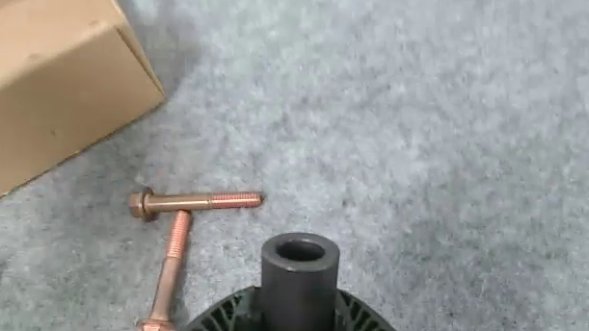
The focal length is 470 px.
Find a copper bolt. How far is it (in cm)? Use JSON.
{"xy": [148, 204], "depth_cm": 27.2}
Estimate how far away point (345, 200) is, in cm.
26.6
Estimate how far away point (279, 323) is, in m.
0.12
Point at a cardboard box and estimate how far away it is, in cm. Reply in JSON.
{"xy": [67, 73], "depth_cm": 26.2}
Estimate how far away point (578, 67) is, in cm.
28.0
